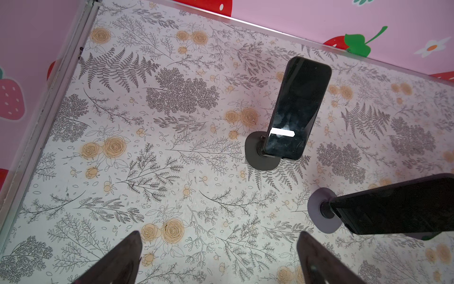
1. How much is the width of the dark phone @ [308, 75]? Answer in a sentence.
The dark phone @ [308, 75] measures 7.0 centimetres across.
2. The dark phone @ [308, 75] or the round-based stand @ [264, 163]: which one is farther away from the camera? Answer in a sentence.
Of the dark phone @ [308, 75] and the round-based stand @ [264, 163], the one farther from the camera is the round-based stand.
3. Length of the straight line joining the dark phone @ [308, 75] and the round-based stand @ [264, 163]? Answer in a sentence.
The round-based stand @ [264, 163] lies at a distance from the dark phone @ [308, 75] of about 16.7 centimetres.
